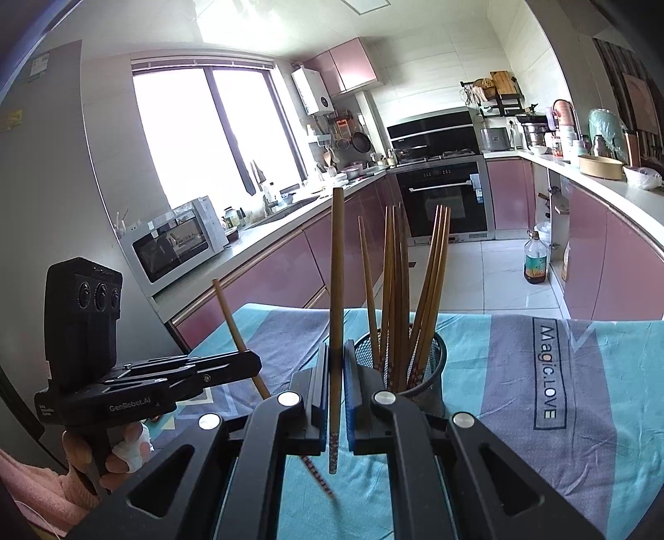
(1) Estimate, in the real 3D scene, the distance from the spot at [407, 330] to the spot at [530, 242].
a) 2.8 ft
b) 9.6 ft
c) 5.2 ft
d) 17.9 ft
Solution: c) 5.2 ft
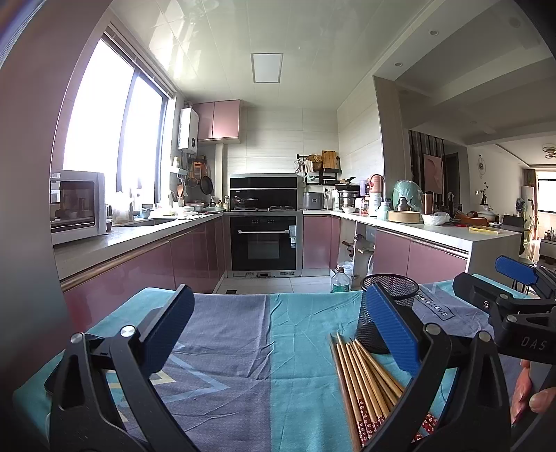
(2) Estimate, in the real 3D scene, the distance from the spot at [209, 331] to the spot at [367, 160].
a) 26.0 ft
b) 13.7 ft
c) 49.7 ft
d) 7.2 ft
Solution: d) 7.2 ft
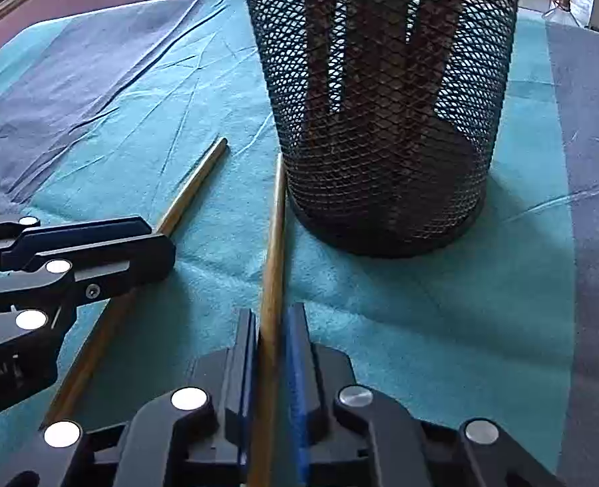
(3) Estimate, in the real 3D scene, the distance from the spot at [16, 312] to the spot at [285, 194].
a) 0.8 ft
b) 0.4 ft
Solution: b) 0.4 ft
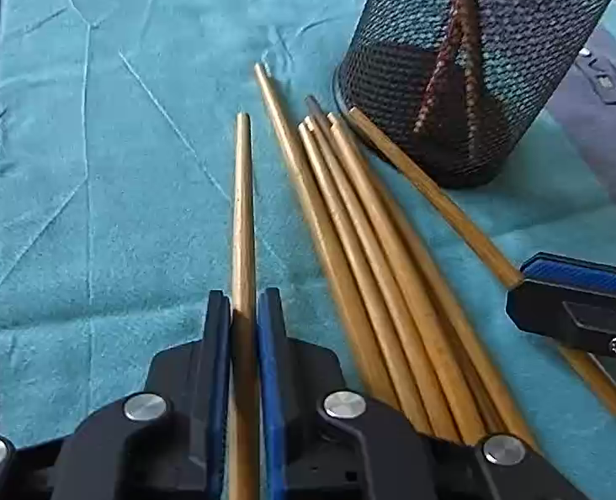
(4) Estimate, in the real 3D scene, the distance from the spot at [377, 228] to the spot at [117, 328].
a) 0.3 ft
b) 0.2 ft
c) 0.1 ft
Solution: a) 0.3 ft
